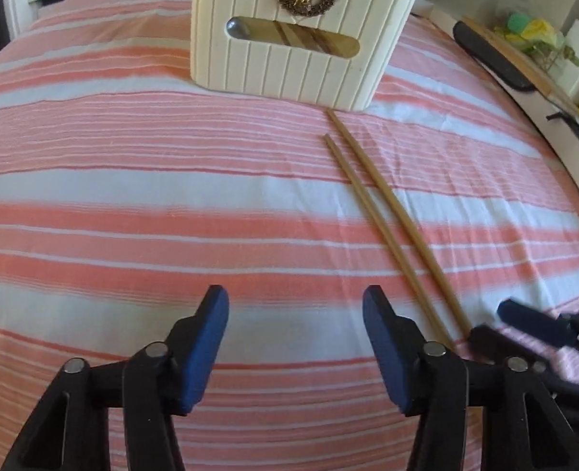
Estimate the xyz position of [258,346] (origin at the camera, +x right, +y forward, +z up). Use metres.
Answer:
(-0.014, 0.126, -0.050)

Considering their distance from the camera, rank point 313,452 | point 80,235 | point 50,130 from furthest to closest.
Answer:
point 50,130, point 80,235, point 313,452

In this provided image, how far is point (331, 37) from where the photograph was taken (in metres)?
0.174

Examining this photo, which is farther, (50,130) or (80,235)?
(50,130)

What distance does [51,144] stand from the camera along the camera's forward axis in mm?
155

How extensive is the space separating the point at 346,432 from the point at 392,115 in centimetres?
24.9

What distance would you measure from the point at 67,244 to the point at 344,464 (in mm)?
174

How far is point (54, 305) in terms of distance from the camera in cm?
11.1

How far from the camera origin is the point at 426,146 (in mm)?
231

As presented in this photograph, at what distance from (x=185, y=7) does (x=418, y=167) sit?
0.374 m

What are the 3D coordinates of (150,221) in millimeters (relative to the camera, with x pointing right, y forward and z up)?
(-74, 146, 6)

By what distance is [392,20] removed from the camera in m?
0.157

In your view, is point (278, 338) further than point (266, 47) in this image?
No

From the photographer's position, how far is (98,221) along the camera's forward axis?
13.9cm

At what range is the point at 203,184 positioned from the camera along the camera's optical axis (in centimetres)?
16.5

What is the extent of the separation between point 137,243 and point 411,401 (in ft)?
0.453

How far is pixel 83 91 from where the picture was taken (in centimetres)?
18.7

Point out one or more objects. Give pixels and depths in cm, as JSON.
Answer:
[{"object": "chopsticks", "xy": [386, 230], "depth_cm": 17.2}, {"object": "holder", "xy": [297, 37], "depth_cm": 17.6}]
